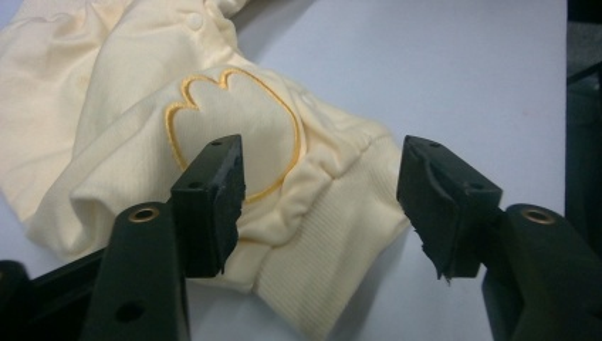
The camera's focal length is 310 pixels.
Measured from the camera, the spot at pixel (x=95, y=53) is 178 mm away.
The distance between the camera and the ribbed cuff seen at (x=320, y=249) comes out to 124 mm.
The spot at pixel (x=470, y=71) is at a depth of 184 mm.
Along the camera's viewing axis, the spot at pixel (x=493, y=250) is 72 mm out.
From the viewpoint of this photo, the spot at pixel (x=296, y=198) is 120 mm away.
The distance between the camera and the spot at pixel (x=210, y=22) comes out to 174 mm.
